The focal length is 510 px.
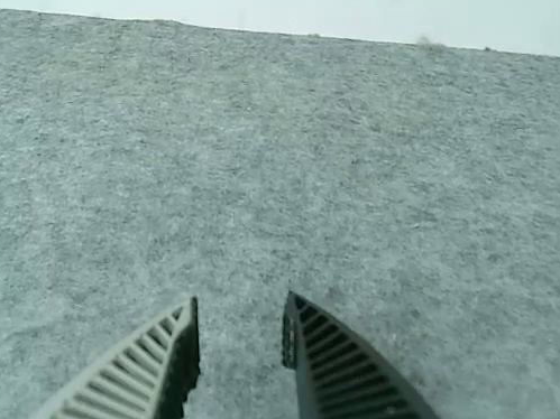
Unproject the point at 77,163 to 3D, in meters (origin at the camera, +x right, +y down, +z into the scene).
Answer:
(-0.105, -0.024, 0.259)

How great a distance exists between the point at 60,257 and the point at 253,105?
0.485 ft

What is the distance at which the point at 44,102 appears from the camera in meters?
0.29

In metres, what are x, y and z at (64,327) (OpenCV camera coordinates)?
(-0.085, 0.047, 0.194)

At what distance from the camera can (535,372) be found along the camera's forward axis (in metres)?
0.20

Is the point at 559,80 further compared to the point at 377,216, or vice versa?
the point at 559,80

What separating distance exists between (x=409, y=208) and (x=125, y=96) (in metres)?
0.18

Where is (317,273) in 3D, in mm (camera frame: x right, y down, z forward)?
(16, 29, 225)

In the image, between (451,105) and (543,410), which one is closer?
(543,410)

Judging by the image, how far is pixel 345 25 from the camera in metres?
0.37

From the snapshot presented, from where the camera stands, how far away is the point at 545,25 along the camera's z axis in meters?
0.37

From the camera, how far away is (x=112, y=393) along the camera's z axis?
0.09 meters

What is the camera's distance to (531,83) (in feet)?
1.16

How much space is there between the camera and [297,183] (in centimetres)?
26.6

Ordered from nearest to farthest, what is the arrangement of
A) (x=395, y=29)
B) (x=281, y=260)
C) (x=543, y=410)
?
(x=543, y=410) → (x=281, y=260) → (x=395, y=29)

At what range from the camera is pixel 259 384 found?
18.7 centimetres

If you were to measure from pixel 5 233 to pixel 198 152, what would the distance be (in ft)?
0.34

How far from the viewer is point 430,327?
21.2 centimetres

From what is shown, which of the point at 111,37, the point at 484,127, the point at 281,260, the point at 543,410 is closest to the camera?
the point at 543,410

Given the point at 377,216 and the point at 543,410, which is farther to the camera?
the point at 377,216

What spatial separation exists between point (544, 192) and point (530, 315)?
85 millimetres

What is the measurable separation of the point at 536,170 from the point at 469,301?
10.8cm

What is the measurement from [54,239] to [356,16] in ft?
0.85
